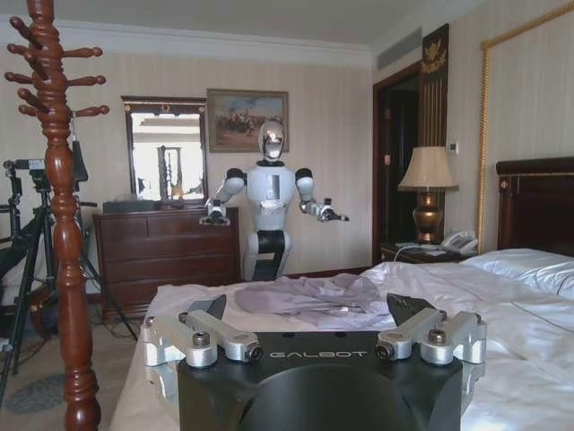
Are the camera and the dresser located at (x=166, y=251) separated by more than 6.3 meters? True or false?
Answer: False
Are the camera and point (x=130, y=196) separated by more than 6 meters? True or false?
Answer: False
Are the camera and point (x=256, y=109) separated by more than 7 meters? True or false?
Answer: False
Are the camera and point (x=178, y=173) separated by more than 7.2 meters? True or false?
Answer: False
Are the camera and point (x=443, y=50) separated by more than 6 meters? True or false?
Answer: False
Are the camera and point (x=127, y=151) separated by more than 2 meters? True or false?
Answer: True
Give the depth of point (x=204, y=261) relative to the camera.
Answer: About 3.12 meters
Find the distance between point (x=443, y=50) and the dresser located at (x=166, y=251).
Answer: About 2.76 meters
